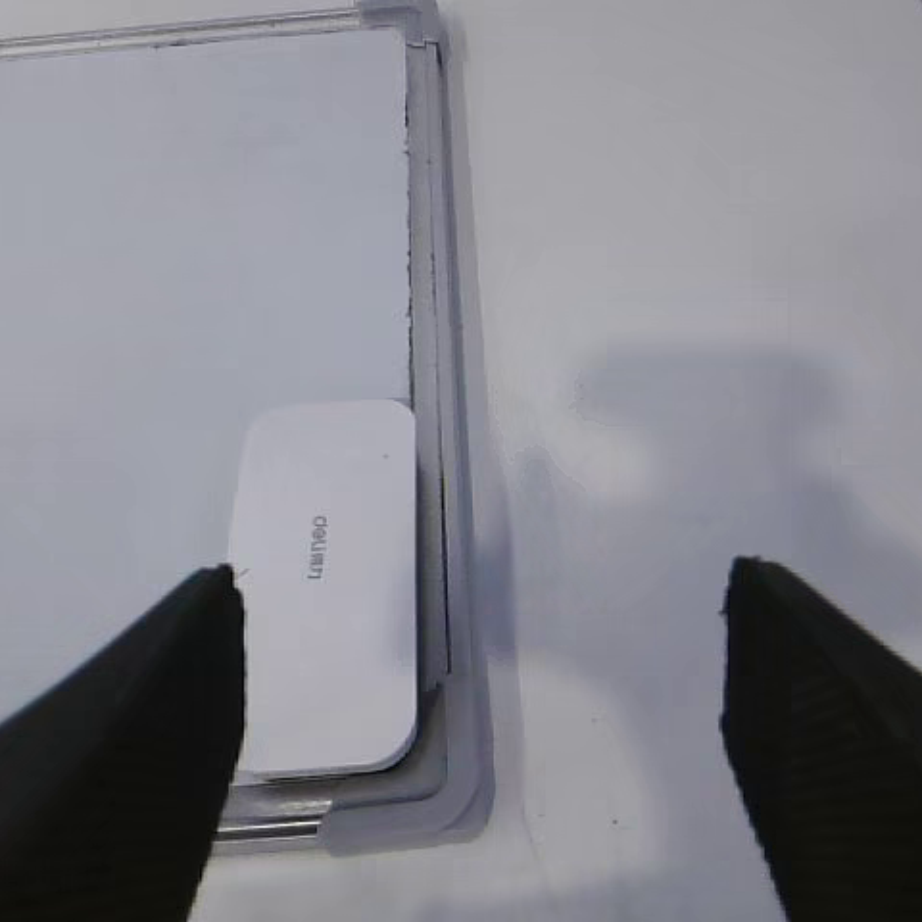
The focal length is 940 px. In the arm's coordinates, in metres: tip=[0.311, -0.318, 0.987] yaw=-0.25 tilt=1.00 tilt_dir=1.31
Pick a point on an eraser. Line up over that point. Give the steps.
Eraser: pixel (327, 579)
Going straight down, the gripper lands at: (459, 865)
Gap right in the image ≈ -0.042 m
Gap up in the image ≈ 0.078 m
Image right, in the arm's axes = (cos(yaw), sin(yaw)) = (cos(-0.25), sin(-0.25)) = (0.969, -0.247)
Image up, in the arm's axes = (-sin(yaw), cos(yaw)) = (0.247, 0.969)
Move = gap right × image right + gap up × image up = -0.042 × (0.969, -0.247) + 0.078 × (0.247, 0.969) = (-0.021, 0.086) m
New position = tip + move = (0.311, -0.318) + (-0.021, 0.086) = (0.290, -0.232) m
Distance to move = √((-0.021)² + 0.086²) = 0.089 m
Lined up to begin with (within 0.02 m)? 0.089 ≥ 0.02, so no
